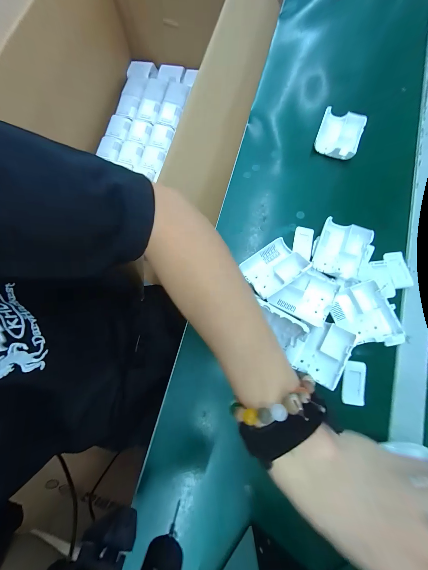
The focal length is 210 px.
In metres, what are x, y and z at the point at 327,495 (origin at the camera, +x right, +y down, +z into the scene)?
(0.077, 0.143, 0.141)

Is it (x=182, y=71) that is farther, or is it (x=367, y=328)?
(x=182, y=71)

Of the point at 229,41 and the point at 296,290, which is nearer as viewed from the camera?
the point at 296,290

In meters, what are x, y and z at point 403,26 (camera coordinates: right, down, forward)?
(0.491, -0.671, 0.542)

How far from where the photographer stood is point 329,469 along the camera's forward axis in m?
0.141

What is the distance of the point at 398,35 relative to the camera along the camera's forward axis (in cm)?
54.8

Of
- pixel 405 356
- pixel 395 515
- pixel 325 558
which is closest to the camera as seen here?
pixel 395 515

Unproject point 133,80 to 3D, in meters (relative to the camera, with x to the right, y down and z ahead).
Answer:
(-0.264, -0.671, 0.685)

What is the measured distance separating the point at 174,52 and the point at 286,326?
91.1 cm

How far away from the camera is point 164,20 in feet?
1.952

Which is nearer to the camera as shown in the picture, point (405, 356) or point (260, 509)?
point (260, 509)

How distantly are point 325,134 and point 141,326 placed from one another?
467mm

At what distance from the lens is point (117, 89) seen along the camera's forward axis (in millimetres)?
723

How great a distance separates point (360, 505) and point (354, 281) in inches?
9.33

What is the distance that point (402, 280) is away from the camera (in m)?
0.311

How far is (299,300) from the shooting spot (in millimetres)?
298

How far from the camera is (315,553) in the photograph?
23.7 cm

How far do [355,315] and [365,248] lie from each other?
0.099 meters

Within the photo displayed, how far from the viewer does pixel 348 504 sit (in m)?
0.140

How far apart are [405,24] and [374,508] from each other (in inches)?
38.98

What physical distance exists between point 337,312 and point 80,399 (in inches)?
14.69

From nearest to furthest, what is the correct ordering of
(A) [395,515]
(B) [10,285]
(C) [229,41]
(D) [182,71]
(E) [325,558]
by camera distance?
1. (A) [395,515]
2. (B) [10,285]
3. (E) [325,558]
4. (C) [229,41]
5. (D) [182,71]

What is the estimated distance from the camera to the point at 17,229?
0.124 meters
